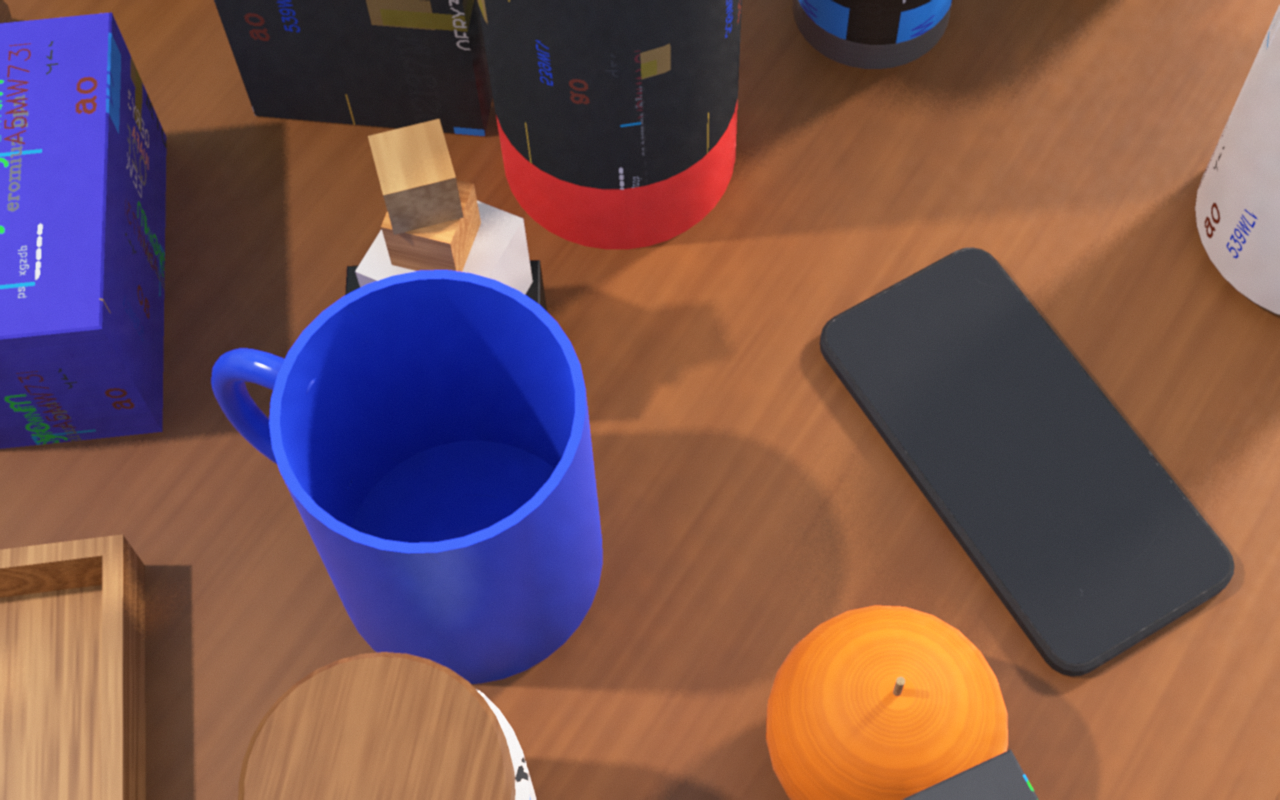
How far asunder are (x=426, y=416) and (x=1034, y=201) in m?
0.241

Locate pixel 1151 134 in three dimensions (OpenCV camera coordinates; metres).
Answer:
(0.193, -0.100, 0.688)

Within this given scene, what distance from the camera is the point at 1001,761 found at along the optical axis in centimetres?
46.0

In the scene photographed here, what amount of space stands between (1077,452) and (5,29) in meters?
0.395

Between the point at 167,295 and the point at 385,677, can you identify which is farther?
the point at 167,295

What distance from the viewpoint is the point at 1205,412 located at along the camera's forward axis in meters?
0.635

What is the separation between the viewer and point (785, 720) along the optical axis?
537 millimetres

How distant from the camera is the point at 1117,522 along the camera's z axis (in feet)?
1.996

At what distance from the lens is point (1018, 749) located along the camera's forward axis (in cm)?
58.3

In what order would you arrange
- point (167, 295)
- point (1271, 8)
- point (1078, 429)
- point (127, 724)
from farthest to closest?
1. point (1271, 8)
2. point (167, 295)
3. point (1078, 429)
4. point (127, 724)

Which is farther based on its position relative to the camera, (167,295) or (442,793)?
(167,295)

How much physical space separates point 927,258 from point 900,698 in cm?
20.1

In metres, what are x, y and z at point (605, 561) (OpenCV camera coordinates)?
(-0.012, 0.054, 0.615)

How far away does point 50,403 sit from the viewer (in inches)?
24.16

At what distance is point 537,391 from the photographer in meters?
0.579

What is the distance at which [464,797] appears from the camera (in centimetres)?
47.1

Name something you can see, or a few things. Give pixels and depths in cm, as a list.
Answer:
- phone (1026, 461): 61.9 cm
- mug (436, 459): 63.0 cm

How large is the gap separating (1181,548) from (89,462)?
374 mm
